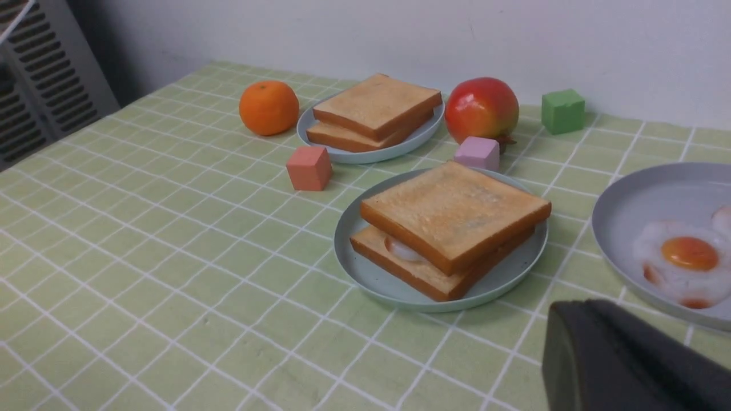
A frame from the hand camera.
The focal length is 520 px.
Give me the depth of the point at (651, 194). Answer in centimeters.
47.0
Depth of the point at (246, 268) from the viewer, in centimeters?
48.9
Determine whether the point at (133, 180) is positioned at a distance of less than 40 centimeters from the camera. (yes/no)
no
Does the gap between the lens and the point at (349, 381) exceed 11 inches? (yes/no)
yes
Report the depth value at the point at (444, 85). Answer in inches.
28.0
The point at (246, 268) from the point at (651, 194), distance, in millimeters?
378
